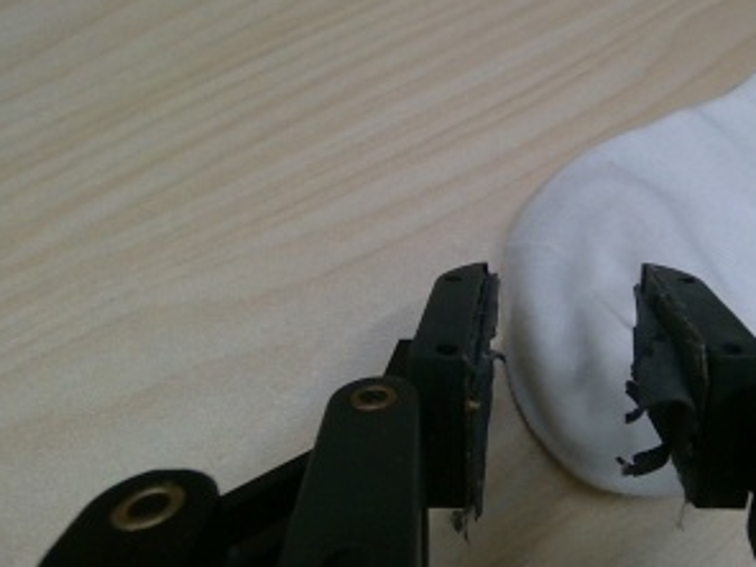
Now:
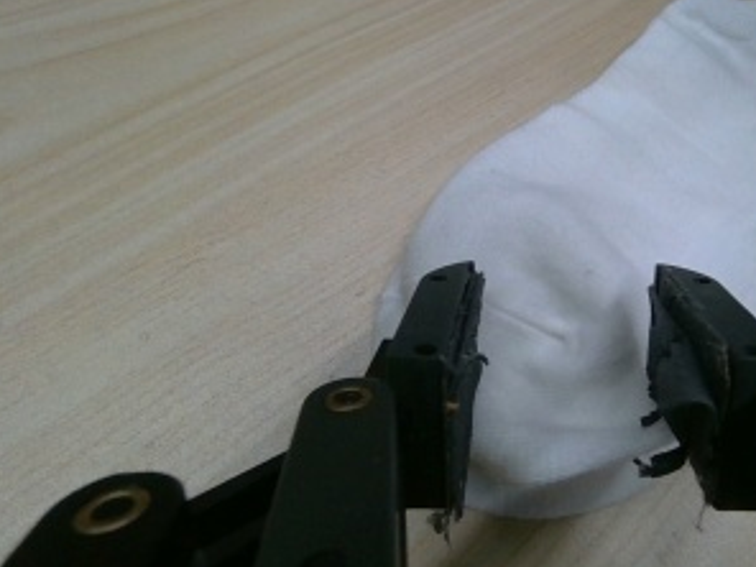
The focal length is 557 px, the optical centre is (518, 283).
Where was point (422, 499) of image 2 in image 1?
on the gripper
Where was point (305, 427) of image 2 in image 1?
on the gripper
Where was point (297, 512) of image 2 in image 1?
on the gripper
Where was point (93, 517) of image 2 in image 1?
on the gripper
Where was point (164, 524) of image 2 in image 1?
on the gripper
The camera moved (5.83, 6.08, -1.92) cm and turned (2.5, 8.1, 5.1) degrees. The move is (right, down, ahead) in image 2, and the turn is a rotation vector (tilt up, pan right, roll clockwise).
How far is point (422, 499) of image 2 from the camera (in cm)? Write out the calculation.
Same point in image 1: it moves with the camera, so can't triangulate
Estimated depth ~ 7.0 cm
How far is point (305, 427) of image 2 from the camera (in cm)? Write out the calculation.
Same point in image 1: it moves with the camera, so can't triangulate
Estimated depth ~ 6.2 cm
